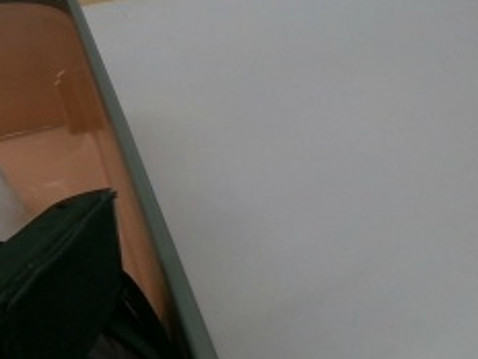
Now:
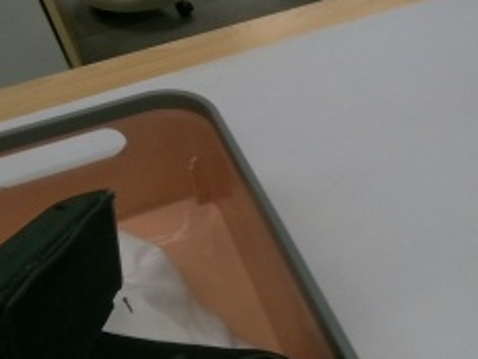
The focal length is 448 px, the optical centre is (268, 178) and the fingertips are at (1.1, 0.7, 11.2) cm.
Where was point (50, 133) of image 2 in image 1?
out of view
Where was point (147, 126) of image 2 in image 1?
out of view
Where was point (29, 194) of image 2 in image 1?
out of view
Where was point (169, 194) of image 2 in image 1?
[33, 118]
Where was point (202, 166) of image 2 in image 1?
[71, 84]
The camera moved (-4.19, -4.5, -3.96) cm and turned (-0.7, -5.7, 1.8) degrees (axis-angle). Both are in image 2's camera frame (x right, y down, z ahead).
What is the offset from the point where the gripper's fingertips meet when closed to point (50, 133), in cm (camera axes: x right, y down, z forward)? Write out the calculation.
Match in image 1: out of view, so can't triangulate
Depth by eye ≈ 25.5 cm
Right of the camera = (x - centre x) × depth / focal length = (50 - 268) × 25.5 / 448 = -12.4 cm
Down from the camera = (y - centre y) × depth / focal length = (133 - 178) × 25.5 / 448 = -2.6 cm
Offset = (right, down, depth) - fingertips = (-12.4, -2.6, 25.5) - (1.1, 0.7, 11.2) = (-13.5, -3.3, 14.3) cm
Between the fingers? no
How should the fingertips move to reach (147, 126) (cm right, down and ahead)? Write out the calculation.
Match in image 1: out of view, so can't triangulate
Depth by eye ≈ 27.6 cm
Right of the camera = (x - centre x) × depth / focal length = (147 - 268) × 27.6 / 448 = -7.5 cm
Down from the camera = (y - centre y) × depth / focal length = (126 - 178) × 27.6 / 448 = -3.2 cm
Offset = (right, down, depth) - fingertips = (-7.5, -3.2, 27.6) - (1.1, 0.7, 11.2) = (-8.6, -3.9, 16.4) cm
Between the fingers? no
